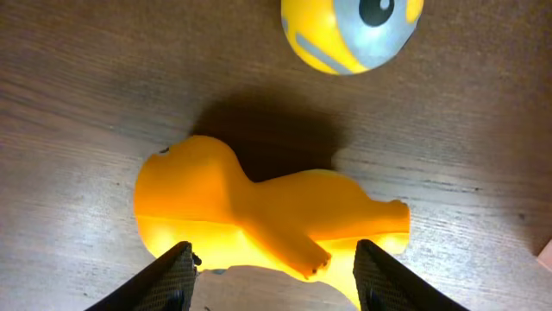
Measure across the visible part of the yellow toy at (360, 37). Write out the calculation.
Actual size ≈ 4.9 cm
Edges: (286, 37), (409, 37)
Size in the image = 409 - 286 = 123 px
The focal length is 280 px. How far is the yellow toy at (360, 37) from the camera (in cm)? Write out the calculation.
Depth = focal length · actual size / size in the image = 280 · 4.9 / 123 = 11.2 cm
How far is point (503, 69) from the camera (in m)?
0.158
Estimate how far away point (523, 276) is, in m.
0.209
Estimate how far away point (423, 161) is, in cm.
17.9
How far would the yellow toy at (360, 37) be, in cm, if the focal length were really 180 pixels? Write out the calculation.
Depth = focal length · actual size / size in the image = 180 · 4.9 / 123 = 7.2 cm
